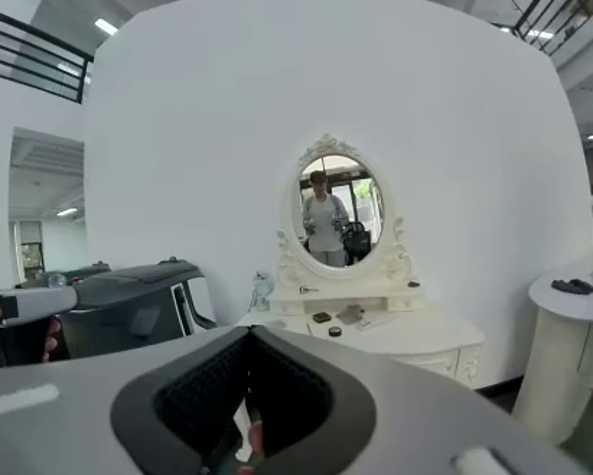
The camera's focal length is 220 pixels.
Q1. Tell me the distance from the viewpoint to the point at (209, 324).
A1. 1.043 metres.

Q2. What's the as-the-crow-flies distance from the point at (146, 273) to the point at (67, 132)?
A2. 2.160 metres.

Q3. Tell me the distance between the camera and the point at (146, 273).
A3. 0.778 metres.

Q4. Now find how far the point at (346, 283) is from the point at (209, 324).
A4. 0.735 metres.

